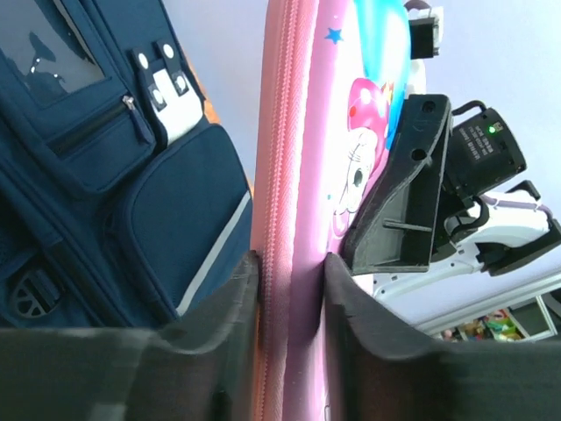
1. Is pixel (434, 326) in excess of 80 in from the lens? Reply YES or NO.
NO
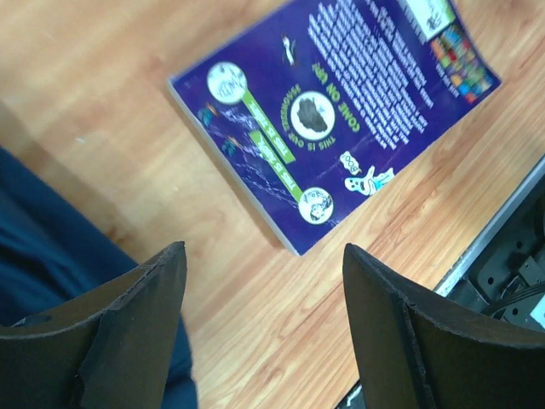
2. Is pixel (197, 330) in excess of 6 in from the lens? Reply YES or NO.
YES
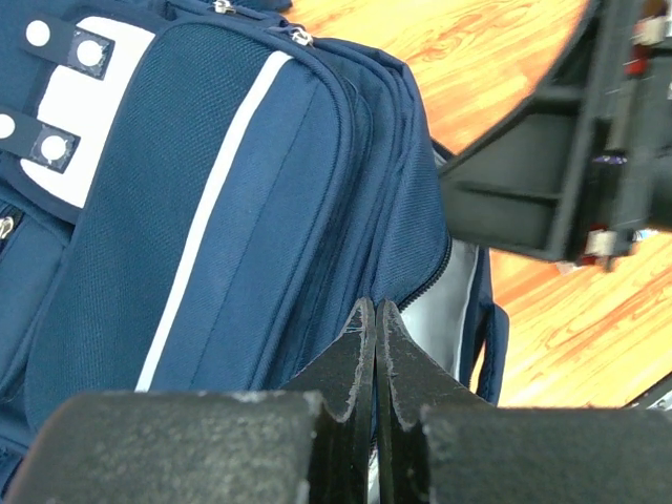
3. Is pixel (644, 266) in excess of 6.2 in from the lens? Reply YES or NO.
YES
